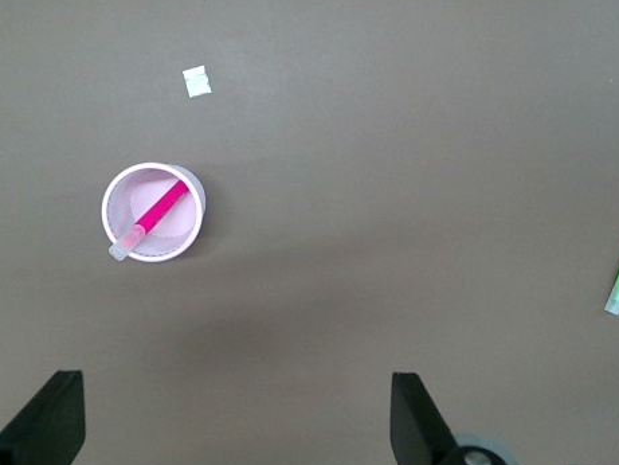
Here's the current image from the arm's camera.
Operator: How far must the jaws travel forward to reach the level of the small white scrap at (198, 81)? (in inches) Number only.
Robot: 15.9
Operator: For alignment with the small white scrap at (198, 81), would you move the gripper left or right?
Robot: left
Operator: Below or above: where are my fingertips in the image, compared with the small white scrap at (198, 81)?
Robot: below
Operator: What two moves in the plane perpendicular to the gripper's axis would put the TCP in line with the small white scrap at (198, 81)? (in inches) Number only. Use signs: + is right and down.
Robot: [-2.8, -5.5]
